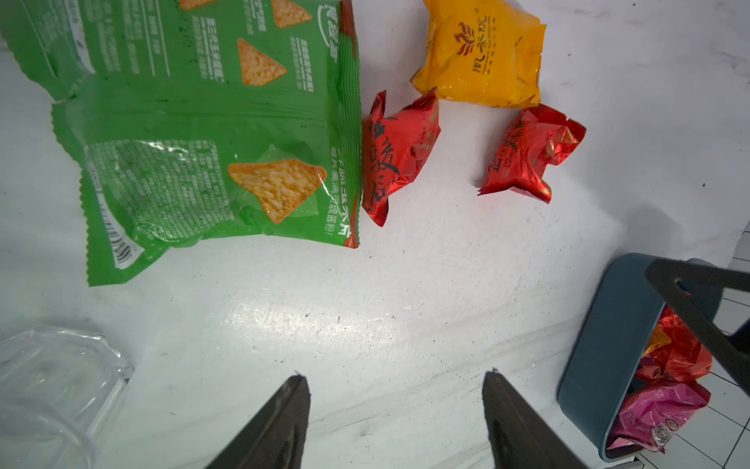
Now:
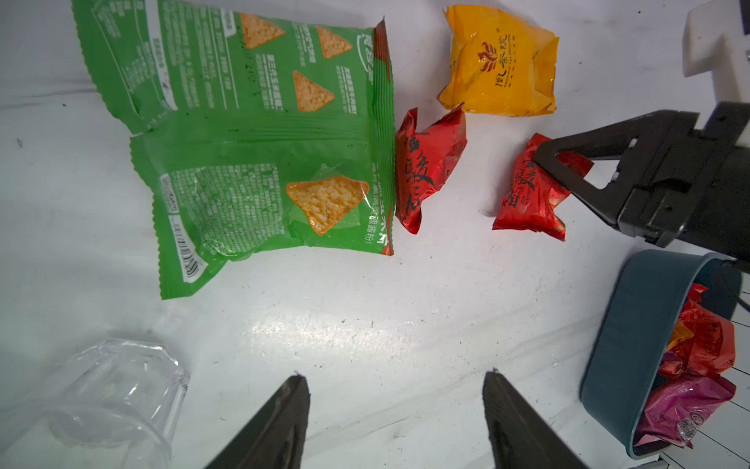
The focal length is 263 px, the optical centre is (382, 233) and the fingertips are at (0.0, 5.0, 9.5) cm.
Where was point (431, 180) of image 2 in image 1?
[397, 169]
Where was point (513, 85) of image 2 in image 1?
[492, 71]
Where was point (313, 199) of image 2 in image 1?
[266, 183]
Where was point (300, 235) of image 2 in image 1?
[255, 222]
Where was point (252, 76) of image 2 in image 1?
[187, 41]
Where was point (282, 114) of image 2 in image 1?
[223, 86]
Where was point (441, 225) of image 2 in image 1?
[415, 218]
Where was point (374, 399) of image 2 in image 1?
[340, 396]
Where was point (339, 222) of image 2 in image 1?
[295, 210]
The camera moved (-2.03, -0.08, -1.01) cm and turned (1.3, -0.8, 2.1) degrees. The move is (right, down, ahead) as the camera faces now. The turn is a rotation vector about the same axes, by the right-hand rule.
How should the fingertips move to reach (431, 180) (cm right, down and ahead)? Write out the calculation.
Same point in image 1: (397, 169)
Lens distortion: small
Without the rotation = (397, 169) rotated by (-1.3, 0.8, -2.1) degrees = (398, 175)
Disparity in x = 398 - 431 = -33 px
Pixels from centre = 398 - 382 = 16 px
Depth = (focal length * move right - pixels from centre * move ahead) / disparity = (263 * (-2.03) - 16 * (-1.01)) / (-33) = (-533.89 - (-16.16)) / (-33) = -517.73 / (-33) = 15.7 cm
Right of the camera ≈ 2.9 cm
Down from the camera ≈ -3.0 cm
Offset = (right, down, depth) - fingertips = (2.9, -3.0, 15.7) - (0.0, 5.0, 9.5) = (2.9, -8.0, 6.2) cm
Between the fingers? no
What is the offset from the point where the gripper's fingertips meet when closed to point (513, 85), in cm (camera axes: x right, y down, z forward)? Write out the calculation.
Same point in image 1: (492, 71)
Lens distortion: small
Without the rotation = (492, 71) rotated by (-1.3, 0.8, -2.1) degrees = (489, 74)
Disparity in x = 489 - 513 = -24 px
Pixels from centre = 489 - 382 = 107 px
Depth = (focal length * move right - pixels from centre * move ahead) / disparity = (263 * (-2.03) - 107 * (-1.01)) / (-24) = (-533.89 - (-108.07)) / (-24) = -425.82 / (-24) = 17.7 cm
Right of the camera ≈ 8.8 cm
Down from the camera ≈ -9.4 cm
Offset = (right, down, depth) - fingertips = (8.8, -9.4, 17.7) - (0.0, 5.0, 9.5) = (8.8, -14.4, 8.2) cm
Between the fingers? no
